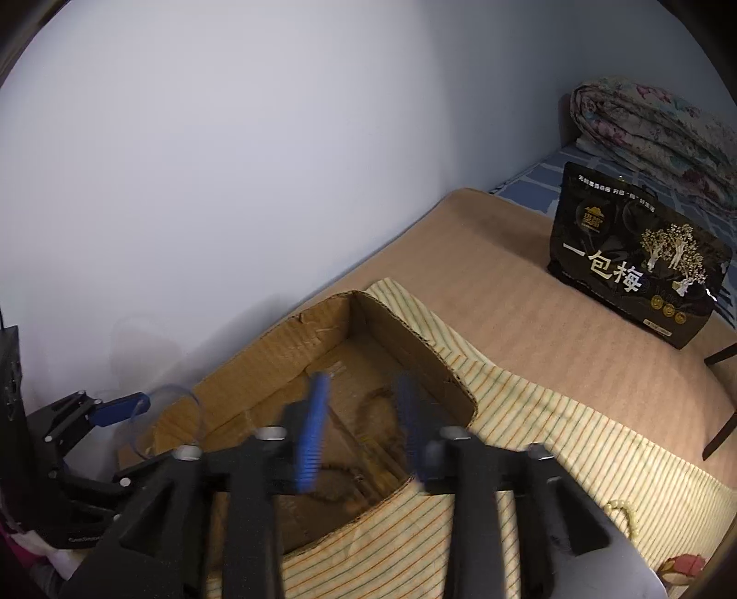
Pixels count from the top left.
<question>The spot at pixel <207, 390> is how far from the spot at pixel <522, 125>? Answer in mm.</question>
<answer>It's about 792 mm.</answer>
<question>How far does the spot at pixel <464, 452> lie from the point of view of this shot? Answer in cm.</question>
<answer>Close to 6.6 cm.</answer>
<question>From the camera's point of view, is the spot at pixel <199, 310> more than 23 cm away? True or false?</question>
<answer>True</answer>
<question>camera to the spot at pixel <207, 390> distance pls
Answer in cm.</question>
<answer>Somewhere near 23.8 cm.</answer>
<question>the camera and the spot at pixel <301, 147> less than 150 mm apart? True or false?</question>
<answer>False</answer>
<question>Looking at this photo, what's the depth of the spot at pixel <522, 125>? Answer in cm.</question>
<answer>Around 50.2 cm.</answer>
